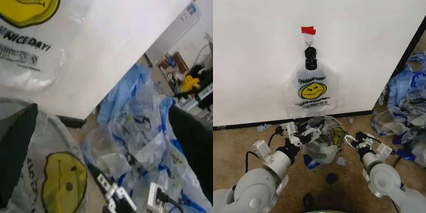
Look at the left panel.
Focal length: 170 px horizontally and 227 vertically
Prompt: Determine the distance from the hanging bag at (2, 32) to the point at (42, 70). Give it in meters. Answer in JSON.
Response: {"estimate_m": 0.130}

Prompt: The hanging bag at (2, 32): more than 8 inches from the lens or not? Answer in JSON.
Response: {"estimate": true}

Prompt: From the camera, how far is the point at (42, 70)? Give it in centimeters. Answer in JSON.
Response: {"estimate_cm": 43.0}

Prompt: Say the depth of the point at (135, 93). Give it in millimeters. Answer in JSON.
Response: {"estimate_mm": 1037}

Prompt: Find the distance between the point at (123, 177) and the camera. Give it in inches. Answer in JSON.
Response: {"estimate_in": 32.2}

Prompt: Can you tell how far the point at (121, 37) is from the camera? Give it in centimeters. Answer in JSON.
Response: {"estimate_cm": 56.1}

